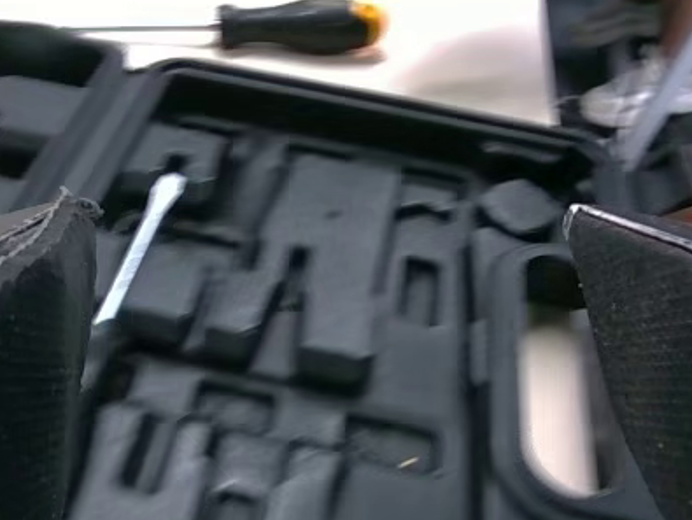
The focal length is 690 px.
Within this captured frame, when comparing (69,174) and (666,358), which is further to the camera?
(69,174)

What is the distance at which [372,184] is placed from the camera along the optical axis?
272 mm

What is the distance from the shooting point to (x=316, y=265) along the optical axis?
0.236 meters

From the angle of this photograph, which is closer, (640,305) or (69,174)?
(640,305)

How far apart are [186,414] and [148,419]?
0.050ft

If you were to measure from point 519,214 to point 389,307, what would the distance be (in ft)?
0.237

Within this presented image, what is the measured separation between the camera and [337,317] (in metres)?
0.219

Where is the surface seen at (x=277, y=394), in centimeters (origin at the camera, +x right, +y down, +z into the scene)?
(-2.1, 4.1, 21.0)

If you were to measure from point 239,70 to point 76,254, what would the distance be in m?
0.219

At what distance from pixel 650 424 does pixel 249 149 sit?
0.754ft

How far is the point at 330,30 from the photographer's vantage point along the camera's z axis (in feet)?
1.185

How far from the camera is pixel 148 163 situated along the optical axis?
0.806 ft

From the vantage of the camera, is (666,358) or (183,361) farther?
(183,361)

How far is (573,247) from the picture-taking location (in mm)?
103

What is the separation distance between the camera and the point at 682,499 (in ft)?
0.250

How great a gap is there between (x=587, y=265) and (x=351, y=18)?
0.293 metres

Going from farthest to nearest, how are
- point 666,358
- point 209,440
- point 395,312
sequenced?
point 395,312 → point 209,440 → point 666,358

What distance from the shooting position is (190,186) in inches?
9.78

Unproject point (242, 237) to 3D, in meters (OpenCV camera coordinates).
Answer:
(-0.038, -0.008, 0.250)

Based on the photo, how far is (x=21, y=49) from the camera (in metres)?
0.273

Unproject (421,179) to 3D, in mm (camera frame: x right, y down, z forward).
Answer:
(31, -34, 300)

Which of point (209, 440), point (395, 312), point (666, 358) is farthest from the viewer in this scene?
point (395, 312)

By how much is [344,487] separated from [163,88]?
172 mm
